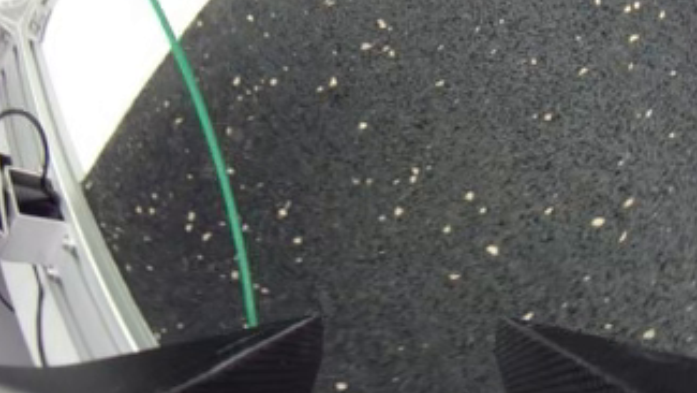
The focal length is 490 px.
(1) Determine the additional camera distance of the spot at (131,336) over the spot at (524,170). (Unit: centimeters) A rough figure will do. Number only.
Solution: 9
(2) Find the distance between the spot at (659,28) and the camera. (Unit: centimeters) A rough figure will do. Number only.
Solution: 23
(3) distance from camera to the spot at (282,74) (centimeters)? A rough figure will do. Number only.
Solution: 34
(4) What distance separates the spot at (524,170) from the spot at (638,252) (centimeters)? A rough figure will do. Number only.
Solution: 8
